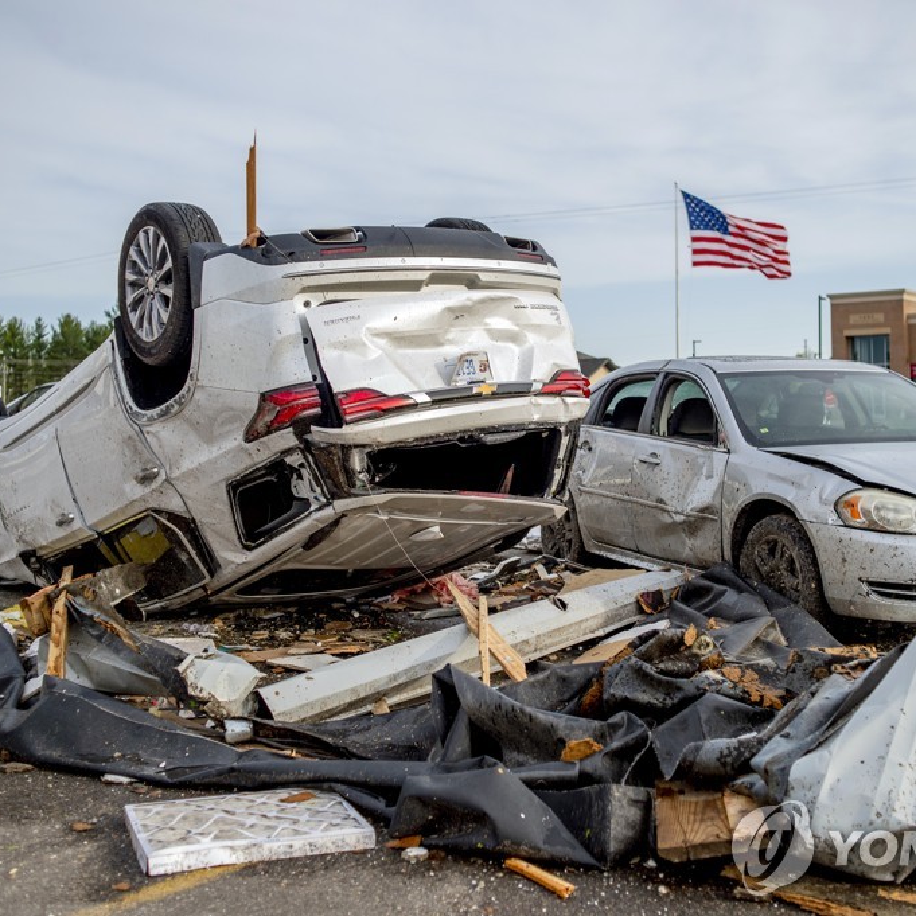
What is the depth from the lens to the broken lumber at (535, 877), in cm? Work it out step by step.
Edges: (505, 859), (573, 894)
Real size across the view ≈ 22.1 cm
Size in the image = √((573 - 505)² + (894 - 859)²) = 76 px
Focal length ≈ 1140 px
Depth = focal length × real size / size in the image = 1140 × 22.1 / 76 = 331.5 cm
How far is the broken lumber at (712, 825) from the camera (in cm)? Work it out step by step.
Edges: (653, 806), (758, 806)
Real size across the view ≈ 30.6 cm
Size in the image = 758 - 653 = 105 px
Depth = focal length × real size / size in the image = 1140 × 30.6 / 105 = 332.2 cm
